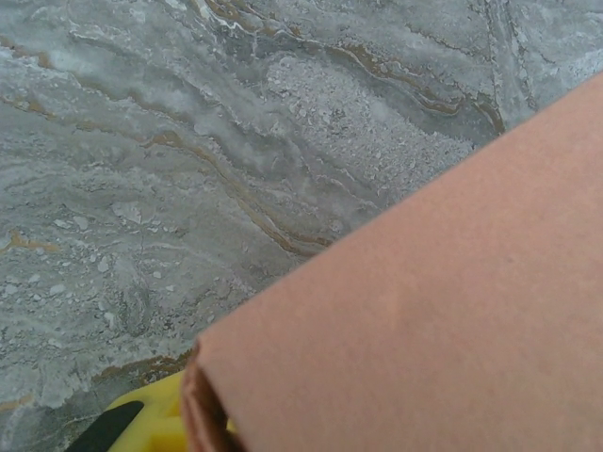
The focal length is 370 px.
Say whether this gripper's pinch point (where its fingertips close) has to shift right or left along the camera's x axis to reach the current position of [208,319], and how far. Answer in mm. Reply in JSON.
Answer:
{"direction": "left", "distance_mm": 39}

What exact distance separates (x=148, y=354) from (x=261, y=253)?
57mm

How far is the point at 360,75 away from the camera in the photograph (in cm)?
20.3

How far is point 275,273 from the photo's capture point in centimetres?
15.7

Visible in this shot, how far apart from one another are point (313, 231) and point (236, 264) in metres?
0.04

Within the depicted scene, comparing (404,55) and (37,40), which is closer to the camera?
(37,40)

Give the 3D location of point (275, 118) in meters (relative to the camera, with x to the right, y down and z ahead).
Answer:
(-0.014, -0.051, 0.174)

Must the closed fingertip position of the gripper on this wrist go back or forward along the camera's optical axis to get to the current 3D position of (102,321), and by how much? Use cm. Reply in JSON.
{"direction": "forward", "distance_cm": 3.4}

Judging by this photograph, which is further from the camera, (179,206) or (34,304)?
(179,206)

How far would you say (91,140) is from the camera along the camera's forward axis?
138 millimetres

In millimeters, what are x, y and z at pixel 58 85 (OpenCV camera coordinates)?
(-93, -53, 137)

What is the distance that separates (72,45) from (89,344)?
113 mm

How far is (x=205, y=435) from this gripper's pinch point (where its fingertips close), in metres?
0.04

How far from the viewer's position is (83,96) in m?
0.14

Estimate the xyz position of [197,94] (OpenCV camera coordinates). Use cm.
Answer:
(-4.7, -5.7, 16.0)

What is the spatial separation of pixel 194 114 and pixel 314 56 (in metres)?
0.07

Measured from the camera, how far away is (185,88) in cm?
15.8

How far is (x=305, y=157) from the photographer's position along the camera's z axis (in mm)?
176

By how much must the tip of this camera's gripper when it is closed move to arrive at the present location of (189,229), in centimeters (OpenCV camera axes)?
(-4.7, -3.4, 5.3)

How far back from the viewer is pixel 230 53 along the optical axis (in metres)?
0.17

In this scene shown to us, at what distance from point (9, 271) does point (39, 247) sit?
11 mm

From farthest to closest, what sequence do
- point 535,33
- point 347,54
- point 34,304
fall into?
1. point 535,33
2. point 347,54
3. point 34,304

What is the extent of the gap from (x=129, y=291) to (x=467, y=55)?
25.1cm

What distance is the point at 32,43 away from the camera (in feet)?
0.45

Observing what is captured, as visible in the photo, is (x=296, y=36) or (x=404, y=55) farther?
(x=404, y=55)

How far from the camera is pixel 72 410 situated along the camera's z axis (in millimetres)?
118

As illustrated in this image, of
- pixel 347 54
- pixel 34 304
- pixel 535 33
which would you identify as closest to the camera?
pixel 34 304
